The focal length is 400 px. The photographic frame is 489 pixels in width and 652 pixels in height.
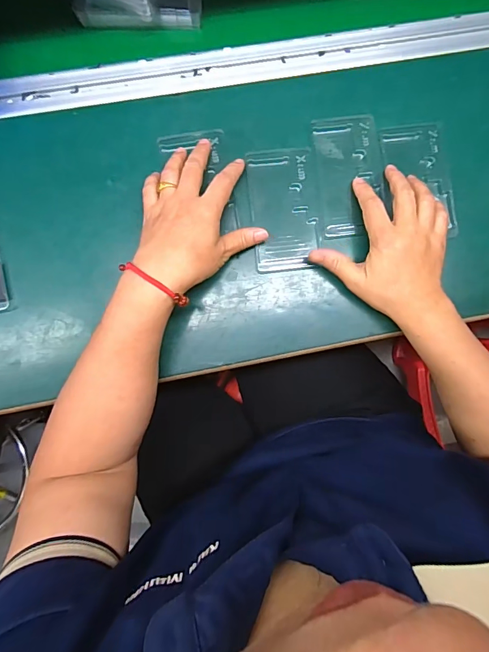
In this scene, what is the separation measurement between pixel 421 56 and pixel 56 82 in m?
0.40

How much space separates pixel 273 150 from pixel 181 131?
98 millimetres

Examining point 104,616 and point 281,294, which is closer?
point 104,616

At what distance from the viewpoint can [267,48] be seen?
425mm

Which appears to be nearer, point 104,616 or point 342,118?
point 104,616

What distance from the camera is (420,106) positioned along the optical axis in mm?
412

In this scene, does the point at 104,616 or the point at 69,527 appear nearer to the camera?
the point at 104,616

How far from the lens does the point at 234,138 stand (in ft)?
1.35

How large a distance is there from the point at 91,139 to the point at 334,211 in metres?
0.27

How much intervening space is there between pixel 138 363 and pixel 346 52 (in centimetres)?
40.3

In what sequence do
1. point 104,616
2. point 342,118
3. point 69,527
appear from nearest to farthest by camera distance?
1. point 104,616
2. point 69,527
3. point 342,118

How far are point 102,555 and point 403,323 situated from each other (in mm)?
321

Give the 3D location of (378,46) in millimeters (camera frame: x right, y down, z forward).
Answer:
(153, -318, 420)

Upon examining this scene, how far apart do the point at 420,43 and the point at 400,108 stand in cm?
8.3

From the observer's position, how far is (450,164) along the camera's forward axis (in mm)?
407

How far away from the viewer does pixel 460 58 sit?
1.355 ft

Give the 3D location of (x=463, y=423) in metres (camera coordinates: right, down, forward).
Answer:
(0.221, 0.096, 0.388)

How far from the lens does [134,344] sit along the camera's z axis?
350 millimetres

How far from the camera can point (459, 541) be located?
0.23m

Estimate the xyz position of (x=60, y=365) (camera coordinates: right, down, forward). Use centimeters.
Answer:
(-18.5, 3.8, 42.6)

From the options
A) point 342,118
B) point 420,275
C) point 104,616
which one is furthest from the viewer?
point 342,118

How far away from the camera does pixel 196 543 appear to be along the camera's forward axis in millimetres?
300

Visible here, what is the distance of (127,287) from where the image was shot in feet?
1.14
